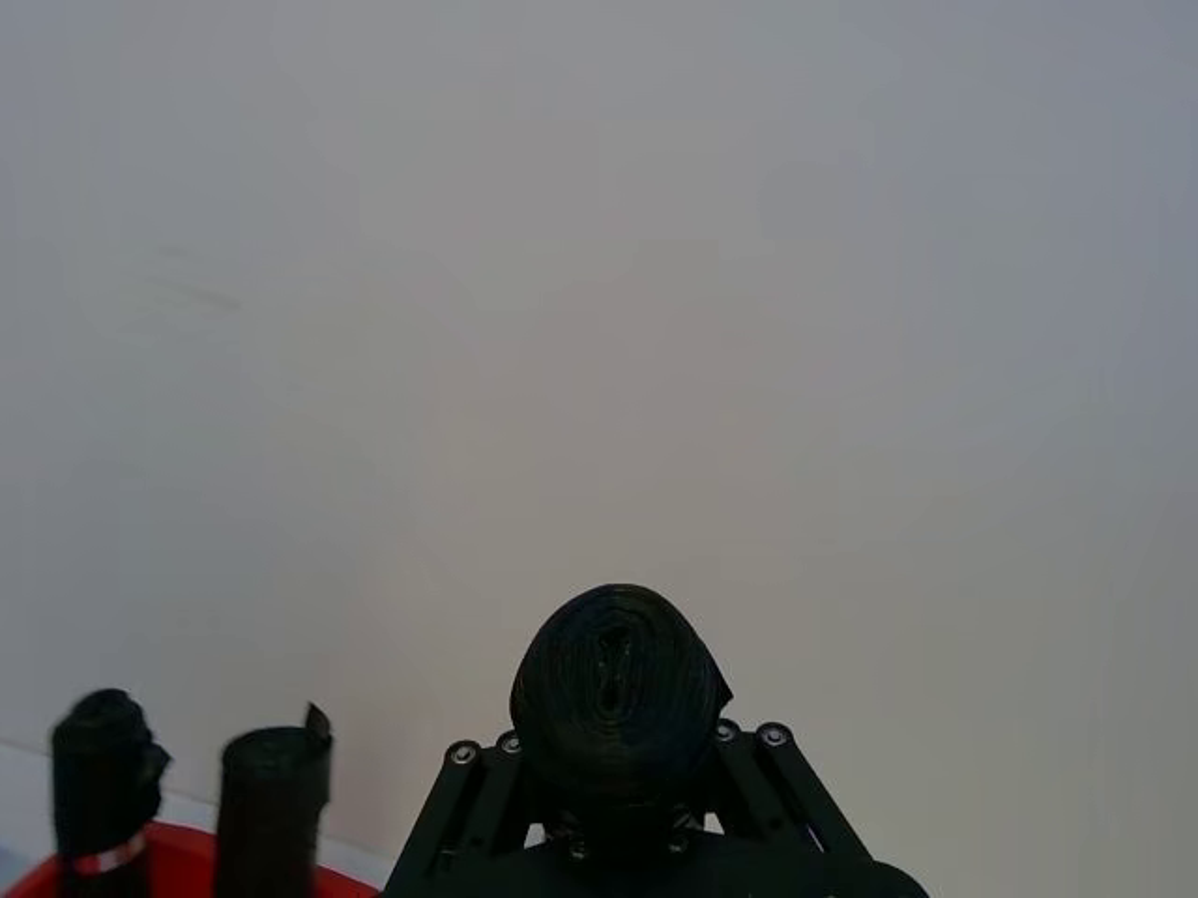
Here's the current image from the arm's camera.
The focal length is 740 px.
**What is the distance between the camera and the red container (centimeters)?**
I'd say 38.6 cm.

